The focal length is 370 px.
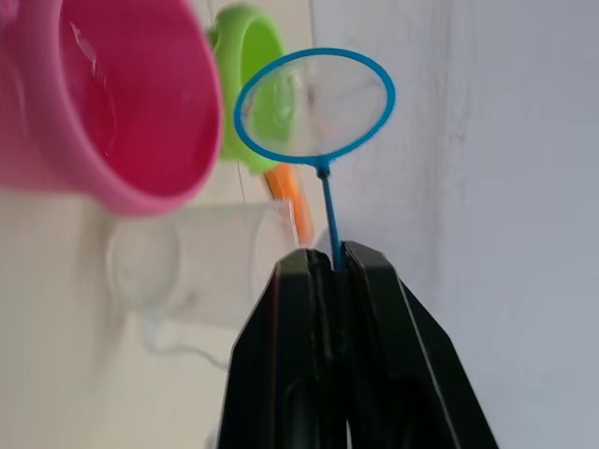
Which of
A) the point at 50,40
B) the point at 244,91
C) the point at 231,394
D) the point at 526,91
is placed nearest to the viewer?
the point at 231,394

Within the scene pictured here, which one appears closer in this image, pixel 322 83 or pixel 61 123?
pixel 61 123

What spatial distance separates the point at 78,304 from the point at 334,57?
193mm

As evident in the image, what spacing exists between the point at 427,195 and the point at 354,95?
0.542 m

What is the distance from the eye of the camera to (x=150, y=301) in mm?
231

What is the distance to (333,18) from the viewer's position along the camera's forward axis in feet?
1.980

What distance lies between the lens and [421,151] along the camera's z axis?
0.646m

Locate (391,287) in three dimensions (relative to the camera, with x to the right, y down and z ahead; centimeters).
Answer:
(1.7, 1.2, 6.8)

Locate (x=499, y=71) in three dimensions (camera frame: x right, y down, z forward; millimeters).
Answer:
(301, -226, 545)

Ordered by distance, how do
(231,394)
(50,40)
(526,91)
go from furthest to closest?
(526,91) > (50,40) > (231,394)

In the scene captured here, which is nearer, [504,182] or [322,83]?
[322,83]

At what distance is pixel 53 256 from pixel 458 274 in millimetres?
690

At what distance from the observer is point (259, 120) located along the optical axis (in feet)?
0.570

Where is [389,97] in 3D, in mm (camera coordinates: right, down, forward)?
(43, -58, 172)

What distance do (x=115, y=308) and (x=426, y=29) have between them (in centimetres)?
57.8

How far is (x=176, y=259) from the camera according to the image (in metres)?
0.232

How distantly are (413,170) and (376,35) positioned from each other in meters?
0.238

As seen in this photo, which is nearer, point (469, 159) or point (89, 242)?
point (89, 242)

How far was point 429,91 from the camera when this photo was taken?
59.6 centimetres

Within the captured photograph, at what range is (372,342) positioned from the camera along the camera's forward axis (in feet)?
0.199

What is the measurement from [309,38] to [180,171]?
0.491 m

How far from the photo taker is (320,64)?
18.2 cm

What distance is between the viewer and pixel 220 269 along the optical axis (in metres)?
0.227
